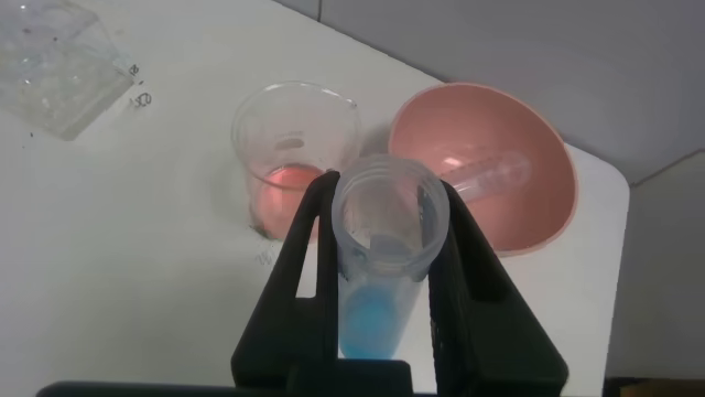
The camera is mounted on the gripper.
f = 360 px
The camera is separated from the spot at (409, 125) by 30 cm.
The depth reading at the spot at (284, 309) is 8 cm.
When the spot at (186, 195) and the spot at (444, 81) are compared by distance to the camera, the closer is the spot at (186, 195).
